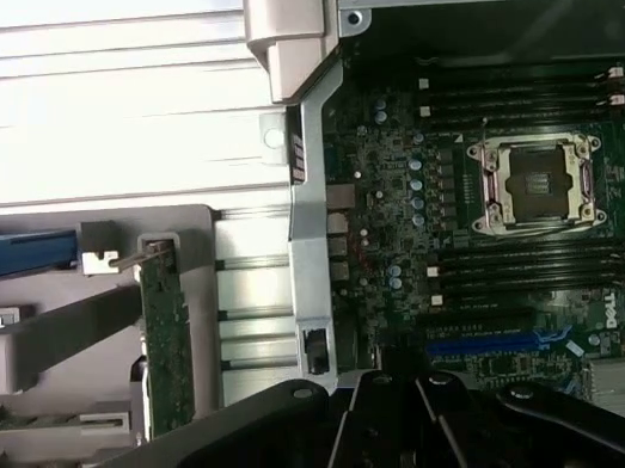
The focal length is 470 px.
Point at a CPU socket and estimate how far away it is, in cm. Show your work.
Pixel: (537, 182)
Opposite edges: (481, 188), (592, 180)
Size in the image = sqrt((592 - 481)^2 + (188 - 180)^2) = 111 px
Physical size: about 8.5 cm
Distance = focal length * physical size / size in the image = 470 * 8.5 / 111 = 36.0 cm
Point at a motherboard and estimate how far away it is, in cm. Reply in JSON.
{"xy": [524, 220], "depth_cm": 35.2}
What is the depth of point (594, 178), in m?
0.355
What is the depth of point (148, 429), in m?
0.288
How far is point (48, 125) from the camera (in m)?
0.373
